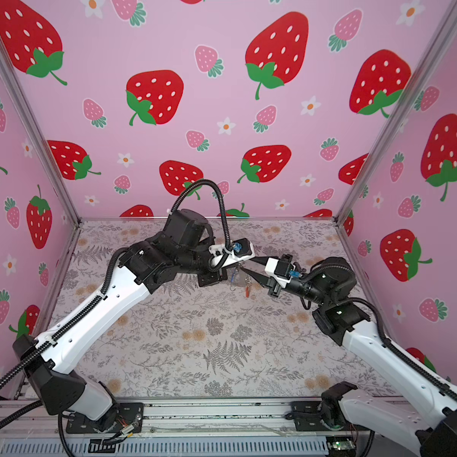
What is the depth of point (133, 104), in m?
0.898
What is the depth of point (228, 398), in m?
0.787
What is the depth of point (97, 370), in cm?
84.2
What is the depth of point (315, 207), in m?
1.235
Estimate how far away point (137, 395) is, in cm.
79.8
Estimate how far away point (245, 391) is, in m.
0.805
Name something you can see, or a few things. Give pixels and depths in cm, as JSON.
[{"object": "aluminium base rail frame", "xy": [226, 427], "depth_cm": 74.4}]
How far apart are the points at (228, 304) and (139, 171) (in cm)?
61.5
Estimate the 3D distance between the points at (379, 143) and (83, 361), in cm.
123.6
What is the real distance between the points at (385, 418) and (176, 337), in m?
0.565
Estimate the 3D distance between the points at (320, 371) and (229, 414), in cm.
30.5
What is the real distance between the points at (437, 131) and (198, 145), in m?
0.709
